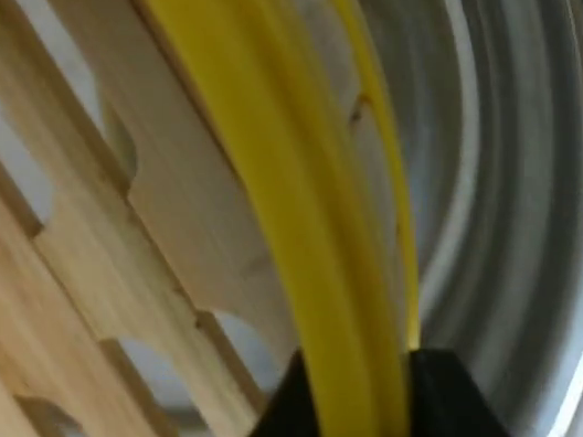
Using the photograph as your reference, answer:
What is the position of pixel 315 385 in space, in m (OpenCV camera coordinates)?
(0.002, 0.015, 0.087)

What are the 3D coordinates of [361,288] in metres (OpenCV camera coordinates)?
(0.006, 0.006, 0.087)

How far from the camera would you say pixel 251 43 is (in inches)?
3.09

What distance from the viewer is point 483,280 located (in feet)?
0.811

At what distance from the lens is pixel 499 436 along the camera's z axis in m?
0.094

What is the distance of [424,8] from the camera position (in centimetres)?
23.6

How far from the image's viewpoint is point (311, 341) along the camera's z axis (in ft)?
0.284

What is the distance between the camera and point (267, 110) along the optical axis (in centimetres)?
8.0

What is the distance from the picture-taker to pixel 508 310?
246 mm

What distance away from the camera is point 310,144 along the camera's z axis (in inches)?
3.24

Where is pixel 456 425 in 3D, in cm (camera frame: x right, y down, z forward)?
(1.6, 2.0, 9.6)

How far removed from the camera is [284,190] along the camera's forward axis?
0.082 m
